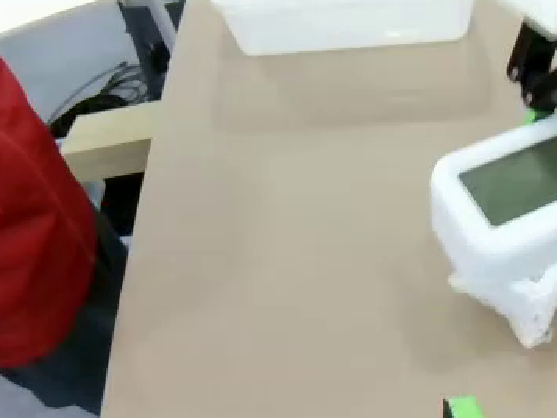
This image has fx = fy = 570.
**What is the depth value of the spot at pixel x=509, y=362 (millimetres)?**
445 mm, roughly.

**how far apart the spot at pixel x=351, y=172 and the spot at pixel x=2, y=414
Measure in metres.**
Estimated: 1.477 m.

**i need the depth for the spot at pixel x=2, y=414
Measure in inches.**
60.1 in.

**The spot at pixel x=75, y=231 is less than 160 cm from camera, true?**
Yes.

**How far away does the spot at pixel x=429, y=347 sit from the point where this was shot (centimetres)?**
It's 46.8 cm away.

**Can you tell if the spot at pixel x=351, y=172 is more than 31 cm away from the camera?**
Yes.

